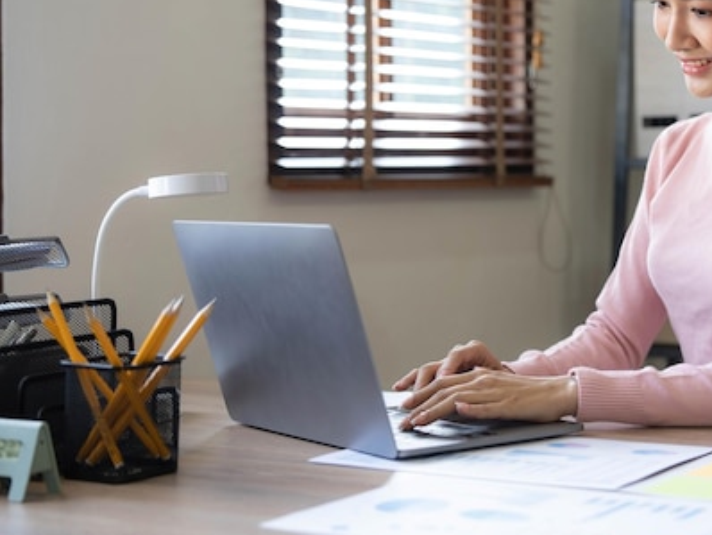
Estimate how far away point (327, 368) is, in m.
1.276
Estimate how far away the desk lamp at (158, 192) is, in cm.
159.6
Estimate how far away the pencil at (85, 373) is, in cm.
119.0
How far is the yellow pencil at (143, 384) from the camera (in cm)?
121.2
